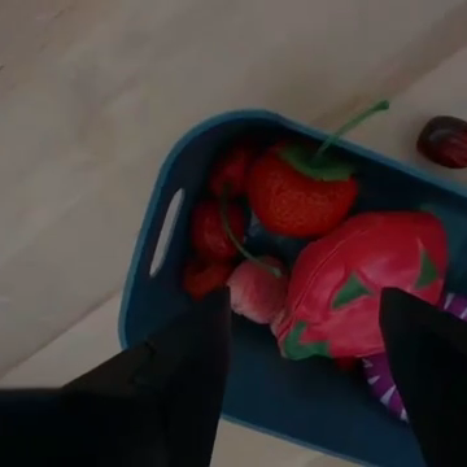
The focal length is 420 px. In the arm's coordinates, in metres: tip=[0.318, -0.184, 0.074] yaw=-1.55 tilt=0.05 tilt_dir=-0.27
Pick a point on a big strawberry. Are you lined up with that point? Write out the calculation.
Big strawberry: at (300, 182)
Where the gripper would land: (292, 247)
Gap right in the image ≈ 0.003 m
Gap up in the image ≈ 0.025 m
Image right, in the arm's axes = (cos(yaw), sin(yaw)) = (cos(-1.55), sin(-1.55)) = (0.021, -1.000)
Image up, in the arm's axes = (-sin(yaw), cos(yaw)) = (1.000, 0.021)
Move = gap right * image right + gap up * image up = 0.003 * (0.021, -1.000) + 0.025 * (1.000, 0.021) = (0.025, -0.002) m
Target = tip + move = (0.318, -0.184) + (0.025, -0.002) = (0.343, -0.186) m
Distance to move = sqrt(0.025^2 + (-0.002)^2) = 0.025 m
Lined up (within 0.02 m)? 0.025 >= 0.02, so no
